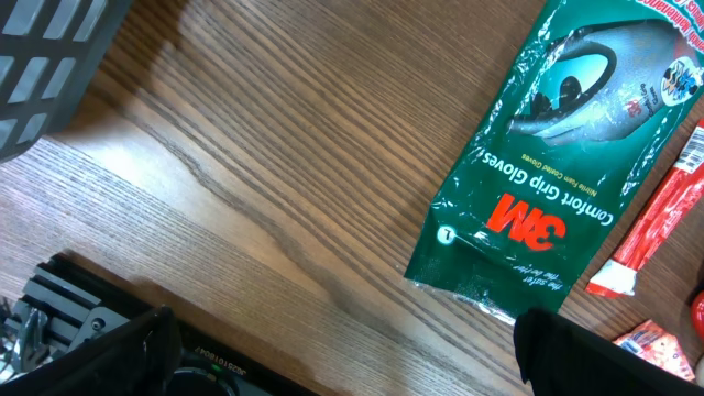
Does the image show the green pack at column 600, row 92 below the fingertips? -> No
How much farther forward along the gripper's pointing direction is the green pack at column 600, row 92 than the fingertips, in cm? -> Roughly 17.3cm
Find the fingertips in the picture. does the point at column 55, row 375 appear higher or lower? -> Lower
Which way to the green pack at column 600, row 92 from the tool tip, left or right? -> Right
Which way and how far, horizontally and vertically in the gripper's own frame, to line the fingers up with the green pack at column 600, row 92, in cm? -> 16.5cm to the right / 3.2cm up
